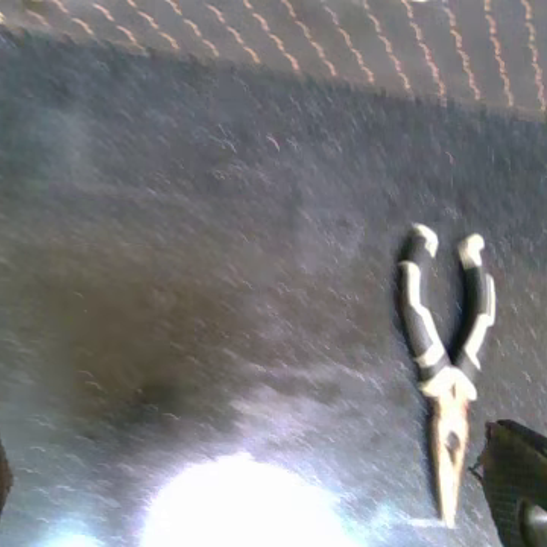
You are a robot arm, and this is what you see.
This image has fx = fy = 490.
Q: lateral offset of the pliers from the end effector's fingertips. 11.2 cm to the right
For this image, determine the depth of the pliers. roughly 28.0 cm
